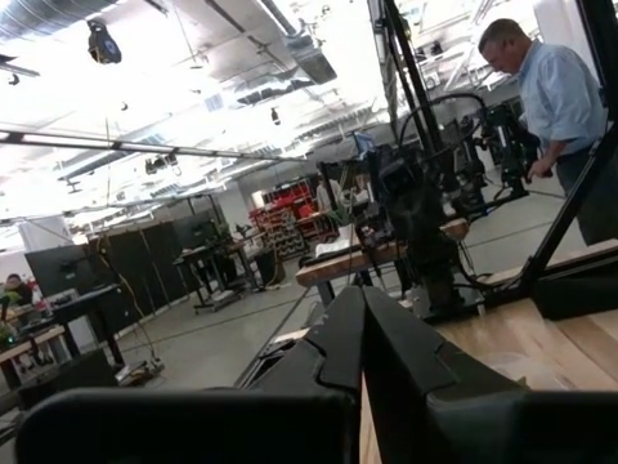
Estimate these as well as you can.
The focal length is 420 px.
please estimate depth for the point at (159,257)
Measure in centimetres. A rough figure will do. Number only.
509
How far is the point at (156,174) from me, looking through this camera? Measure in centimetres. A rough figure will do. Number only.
539
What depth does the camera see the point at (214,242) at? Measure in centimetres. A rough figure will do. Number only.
529
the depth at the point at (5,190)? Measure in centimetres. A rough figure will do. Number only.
466
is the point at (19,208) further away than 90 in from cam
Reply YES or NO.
YES
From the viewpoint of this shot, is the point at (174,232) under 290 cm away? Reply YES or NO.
NO
